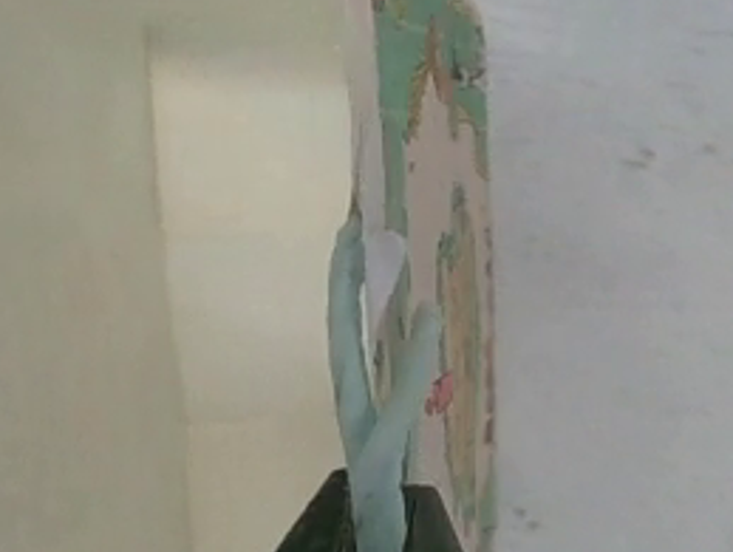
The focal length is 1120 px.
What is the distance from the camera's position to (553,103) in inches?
16.64

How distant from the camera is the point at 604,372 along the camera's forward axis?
17.19 inches

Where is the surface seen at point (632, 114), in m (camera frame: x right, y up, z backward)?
(0.101, 0.061, -0.424)

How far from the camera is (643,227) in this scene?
1.410 feet

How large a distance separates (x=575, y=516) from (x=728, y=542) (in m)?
0.066

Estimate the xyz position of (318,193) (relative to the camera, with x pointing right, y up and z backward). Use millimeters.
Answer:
(-17, 30, -422)

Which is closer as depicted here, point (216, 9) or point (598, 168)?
point (216, 9)

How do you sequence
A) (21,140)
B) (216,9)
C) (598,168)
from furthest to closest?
(598,168)
(216,9)
(21,140)

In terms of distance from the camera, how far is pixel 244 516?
0.437m

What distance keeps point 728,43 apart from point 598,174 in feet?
0.225

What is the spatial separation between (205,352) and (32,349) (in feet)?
0.251

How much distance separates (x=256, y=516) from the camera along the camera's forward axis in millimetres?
437

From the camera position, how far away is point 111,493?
15.60 inches

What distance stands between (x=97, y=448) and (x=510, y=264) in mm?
168

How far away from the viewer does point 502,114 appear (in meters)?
0.421

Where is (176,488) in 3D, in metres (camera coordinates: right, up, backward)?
(-0.073, -0.082, -0.428)

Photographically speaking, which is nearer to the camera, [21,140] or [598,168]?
[21,140]

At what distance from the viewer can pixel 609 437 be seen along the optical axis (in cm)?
44.0

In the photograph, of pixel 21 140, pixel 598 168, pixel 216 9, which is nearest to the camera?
pixel 21 140

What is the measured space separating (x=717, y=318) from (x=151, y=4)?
0.794ft

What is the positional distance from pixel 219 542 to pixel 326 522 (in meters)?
0.332

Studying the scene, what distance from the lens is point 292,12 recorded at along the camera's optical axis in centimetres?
39.9
